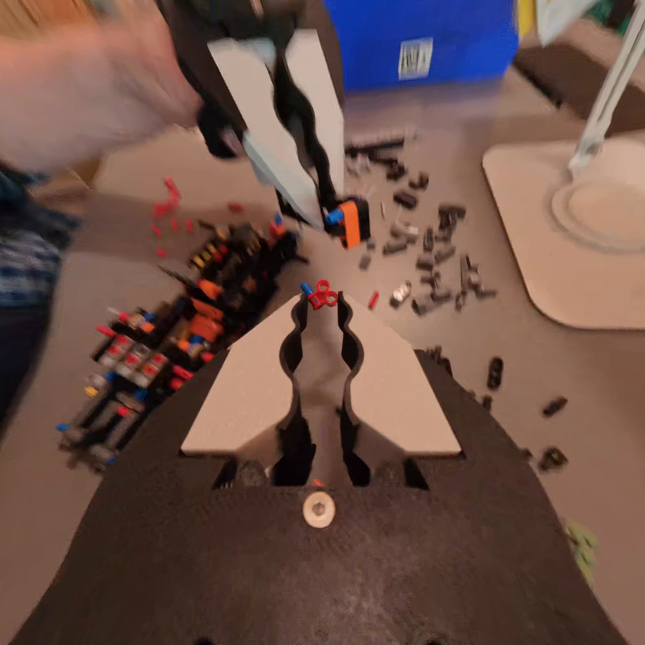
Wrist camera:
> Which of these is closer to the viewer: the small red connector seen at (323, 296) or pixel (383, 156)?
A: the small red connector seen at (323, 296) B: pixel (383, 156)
A
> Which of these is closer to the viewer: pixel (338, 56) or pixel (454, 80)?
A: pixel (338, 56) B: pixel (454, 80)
A
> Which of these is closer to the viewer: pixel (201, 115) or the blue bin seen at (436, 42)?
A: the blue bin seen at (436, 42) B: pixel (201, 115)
B
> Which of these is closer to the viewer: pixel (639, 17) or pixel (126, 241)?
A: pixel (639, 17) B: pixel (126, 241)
A
